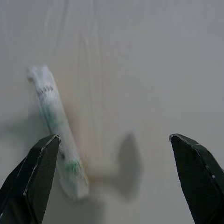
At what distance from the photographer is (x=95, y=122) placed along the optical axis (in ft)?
0.589

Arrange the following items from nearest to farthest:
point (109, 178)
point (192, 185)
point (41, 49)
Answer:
1. point (192, 185)
2. point (109, 178)
3. point (41, 49)

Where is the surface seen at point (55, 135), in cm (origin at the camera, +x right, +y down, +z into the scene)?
(-3.2, 1.3, 10.7)

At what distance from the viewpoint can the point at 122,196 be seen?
6.09 inches

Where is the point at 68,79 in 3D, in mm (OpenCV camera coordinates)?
(-48, -35, 205)

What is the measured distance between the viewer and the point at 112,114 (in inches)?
6.97

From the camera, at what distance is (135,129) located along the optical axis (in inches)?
6.52

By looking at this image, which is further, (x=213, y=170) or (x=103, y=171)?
(x=103, y=171)

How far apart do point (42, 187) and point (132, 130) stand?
10.2 cm

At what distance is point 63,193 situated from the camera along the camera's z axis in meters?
0.171

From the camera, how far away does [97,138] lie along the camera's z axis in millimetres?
174

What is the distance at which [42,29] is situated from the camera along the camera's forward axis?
0.232 metres

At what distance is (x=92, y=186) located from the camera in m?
0.164

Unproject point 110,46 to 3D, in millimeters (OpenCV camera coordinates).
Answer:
(-1, -70, 202)

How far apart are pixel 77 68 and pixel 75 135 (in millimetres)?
76

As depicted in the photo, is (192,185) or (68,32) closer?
(192,185)

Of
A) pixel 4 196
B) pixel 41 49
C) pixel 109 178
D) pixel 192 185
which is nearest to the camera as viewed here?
pixel 4 196

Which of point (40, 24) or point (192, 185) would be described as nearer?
point (192, 185)

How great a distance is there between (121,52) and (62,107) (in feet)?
0.270

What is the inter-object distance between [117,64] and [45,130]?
0.333ft

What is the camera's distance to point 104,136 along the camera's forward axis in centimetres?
17.3

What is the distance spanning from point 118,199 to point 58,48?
0.176m

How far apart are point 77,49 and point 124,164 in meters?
0.139
